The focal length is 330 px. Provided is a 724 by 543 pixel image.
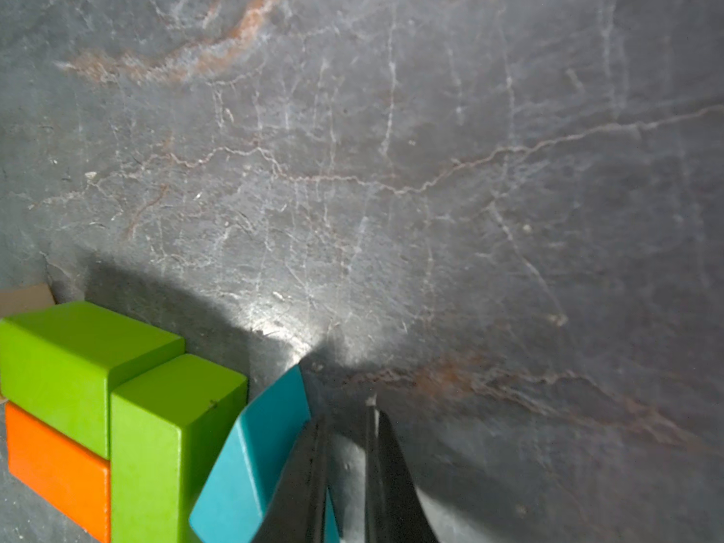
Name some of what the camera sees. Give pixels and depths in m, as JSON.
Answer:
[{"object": "teal triangular prism", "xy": [248, 464], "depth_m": 0.082}]

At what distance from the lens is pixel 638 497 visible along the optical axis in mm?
86

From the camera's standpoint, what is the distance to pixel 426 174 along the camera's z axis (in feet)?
0.294

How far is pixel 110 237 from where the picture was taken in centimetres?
13.0

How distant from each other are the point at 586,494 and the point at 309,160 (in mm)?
111

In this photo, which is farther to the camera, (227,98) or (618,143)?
(227,98)

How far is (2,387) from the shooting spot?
0.116 metres

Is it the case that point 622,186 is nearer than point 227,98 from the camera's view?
Yes

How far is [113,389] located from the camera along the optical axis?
0.098m

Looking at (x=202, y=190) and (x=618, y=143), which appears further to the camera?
(x=202, y=190)

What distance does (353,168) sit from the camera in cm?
9.5

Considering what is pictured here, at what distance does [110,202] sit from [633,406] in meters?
0.182

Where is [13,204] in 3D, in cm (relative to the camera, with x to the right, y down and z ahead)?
(-17.3, -3.1, 14.9)

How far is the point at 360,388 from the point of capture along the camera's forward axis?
0.342 ft

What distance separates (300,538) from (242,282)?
0.073 m

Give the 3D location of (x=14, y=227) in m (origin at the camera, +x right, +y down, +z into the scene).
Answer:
(-0.174, -0.020, 0.151)

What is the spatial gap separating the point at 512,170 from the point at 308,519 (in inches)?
3.38

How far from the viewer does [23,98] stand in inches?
5.37
